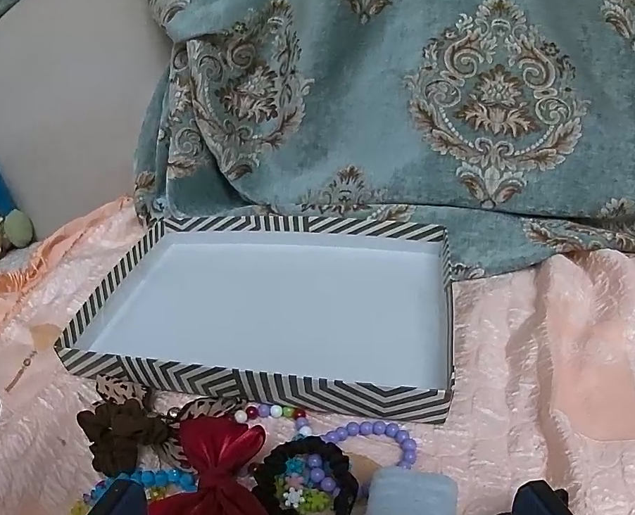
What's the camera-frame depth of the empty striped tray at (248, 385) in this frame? ~28.9 cm
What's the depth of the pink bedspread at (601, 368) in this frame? ~29.8 cm
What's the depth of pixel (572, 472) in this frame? ~20.6 cm
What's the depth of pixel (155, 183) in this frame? ~56.4 cm
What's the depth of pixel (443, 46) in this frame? ~46.5 cm
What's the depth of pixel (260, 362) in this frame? ~34.1 cm
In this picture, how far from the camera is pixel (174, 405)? ~30.9 cm
